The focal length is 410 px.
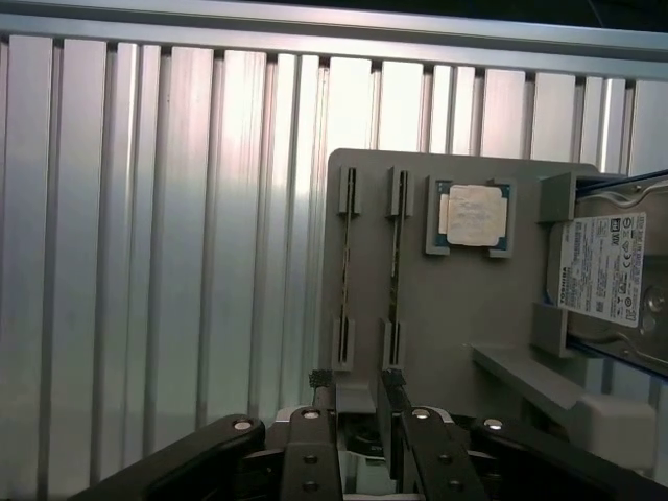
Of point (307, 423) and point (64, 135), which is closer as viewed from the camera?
point (307, 423)

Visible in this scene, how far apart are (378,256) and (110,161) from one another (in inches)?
8.46

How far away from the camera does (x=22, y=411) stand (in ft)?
1.018

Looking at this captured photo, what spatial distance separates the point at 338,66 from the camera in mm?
313

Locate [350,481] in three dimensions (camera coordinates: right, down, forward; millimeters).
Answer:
(14, 177, 319)

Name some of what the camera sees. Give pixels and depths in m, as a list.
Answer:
- tray [459,314]: 0.309 m
- silver CPU chip [472,214]: 0.295 m
- hard drive [611,276]: 0.237 m

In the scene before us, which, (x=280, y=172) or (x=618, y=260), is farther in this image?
(x=280, y=172)

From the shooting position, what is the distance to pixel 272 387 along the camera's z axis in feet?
1.033

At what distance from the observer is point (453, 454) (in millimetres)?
88

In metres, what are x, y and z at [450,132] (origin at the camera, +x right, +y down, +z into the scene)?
(0.090, -0.095, 0.315)

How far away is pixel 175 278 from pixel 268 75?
17.1cm

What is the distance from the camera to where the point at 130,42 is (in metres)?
0.309

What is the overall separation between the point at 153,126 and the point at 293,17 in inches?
5.30

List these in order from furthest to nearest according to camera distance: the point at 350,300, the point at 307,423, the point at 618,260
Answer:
the point at 350,300 → the point at 618,260 → the point at 307,423

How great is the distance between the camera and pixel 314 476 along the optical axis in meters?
0.080

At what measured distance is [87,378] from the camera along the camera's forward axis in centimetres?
31.1

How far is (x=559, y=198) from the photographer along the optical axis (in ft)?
0.930

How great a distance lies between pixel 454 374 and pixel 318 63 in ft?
0.847
